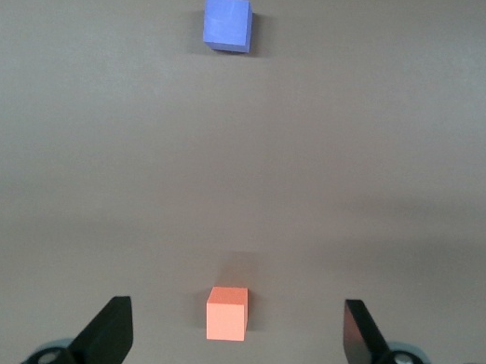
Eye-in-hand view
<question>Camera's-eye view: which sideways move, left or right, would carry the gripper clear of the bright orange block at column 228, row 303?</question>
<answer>right</answer>
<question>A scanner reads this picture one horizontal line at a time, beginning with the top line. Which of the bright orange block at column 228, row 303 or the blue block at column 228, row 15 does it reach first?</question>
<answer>the blue block</answer>
